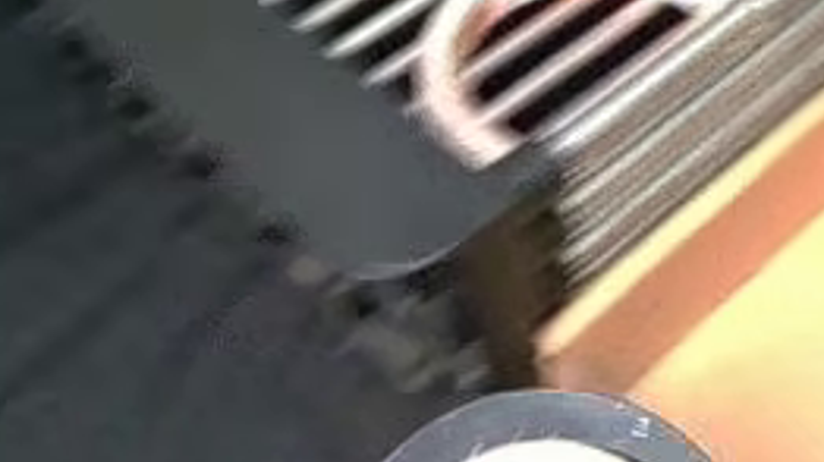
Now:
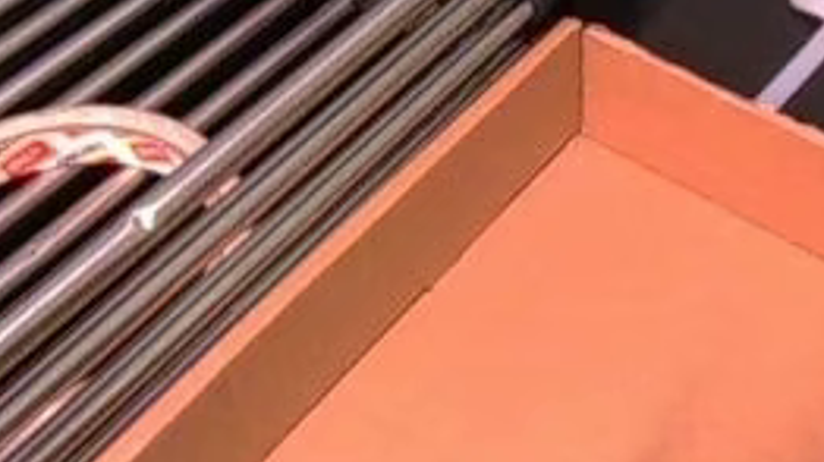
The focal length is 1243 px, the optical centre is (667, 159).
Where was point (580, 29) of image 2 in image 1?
out of view
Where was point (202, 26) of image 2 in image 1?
out of view
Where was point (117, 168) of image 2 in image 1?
out of view
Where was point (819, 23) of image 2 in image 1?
out of view
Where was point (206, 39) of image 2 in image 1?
out of view
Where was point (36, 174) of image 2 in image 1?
out of view
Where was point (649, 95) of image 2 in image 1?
out of view
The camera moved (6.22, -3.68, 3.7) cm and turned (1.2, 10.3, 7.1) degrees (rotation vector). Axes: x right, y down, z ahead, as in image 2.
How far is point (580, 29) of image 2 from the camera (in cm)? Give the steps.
Match in image 1: out of view, so can't triangulate
Depth by eye ≈ 31.3 cm
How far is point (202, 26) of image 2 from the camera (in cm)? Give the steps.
Match in image 1: out of view, so can't triangulate
Depth by eye ≈ 35.3 cm
